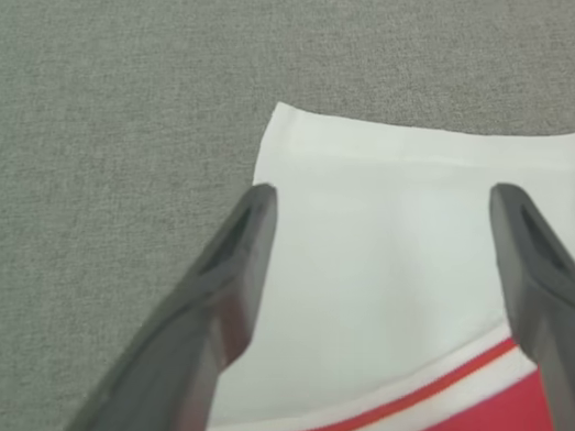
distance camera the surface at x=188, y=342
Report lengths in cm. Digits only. 7.9
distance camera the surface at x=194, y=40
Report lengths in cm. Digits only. 23.6
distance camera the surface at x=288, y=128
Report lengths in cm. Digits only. 20.2
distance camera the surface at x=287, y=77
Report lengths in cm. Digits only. 21.8
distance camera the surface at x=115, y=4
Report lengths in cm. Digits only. 25.7
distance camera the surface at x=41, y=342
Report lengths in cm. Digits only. 18.8
